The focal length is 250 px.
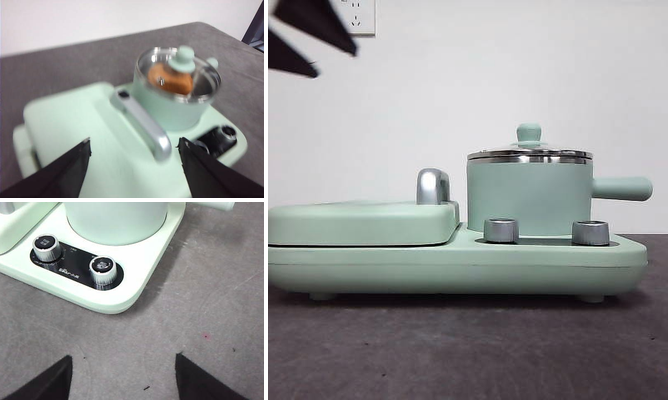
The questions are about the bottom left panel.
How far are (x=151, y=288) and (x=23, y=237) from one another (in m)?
0.199

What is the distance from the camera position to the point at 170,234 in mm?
371

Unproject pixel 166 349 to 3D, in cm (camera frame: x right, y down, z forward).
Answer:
(4.6, 6.3, 32.5)

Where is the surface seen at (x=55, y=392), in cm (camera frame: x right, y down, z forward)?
(-3.0, 3.6, 9.6)

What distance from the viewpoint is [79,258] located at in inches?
13.17

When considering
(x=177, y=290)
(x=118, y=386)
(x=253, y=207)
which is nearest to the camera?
(x=118, y=386)

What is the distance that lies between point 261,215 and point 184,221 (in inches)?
5.76

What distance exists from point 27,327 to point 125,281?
149 mm

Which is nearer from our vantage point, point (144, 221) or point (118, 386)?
point (118, 386)

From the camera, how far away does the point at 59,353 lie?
1.042ft

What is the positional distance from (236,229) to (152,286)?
0.202 m

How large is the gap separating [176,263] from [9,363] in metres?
0.284

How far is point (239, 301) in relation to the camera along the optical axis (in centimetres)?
37.0

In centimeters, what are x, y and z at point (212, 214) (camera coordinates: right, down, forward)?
(15.2, -16.3, 47.8)

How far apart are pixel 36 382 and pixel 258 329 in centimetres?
32.7

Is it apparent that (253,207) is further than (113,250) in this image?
Yes

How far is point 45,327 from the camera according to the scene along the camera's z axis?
33.8cm

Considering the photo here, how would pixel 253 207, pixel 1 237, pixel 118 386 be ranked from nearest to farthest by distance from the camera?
pixel 118 386
pixel 1 237
pixel 253 207

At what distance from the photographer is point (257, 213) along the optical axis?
0.482m

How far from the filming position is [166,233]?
367mm

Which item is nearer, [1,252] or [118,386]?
[118,386]

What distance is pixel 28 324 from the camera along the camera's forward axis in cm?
34.0

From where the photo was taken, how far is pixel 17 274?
33.3 cm
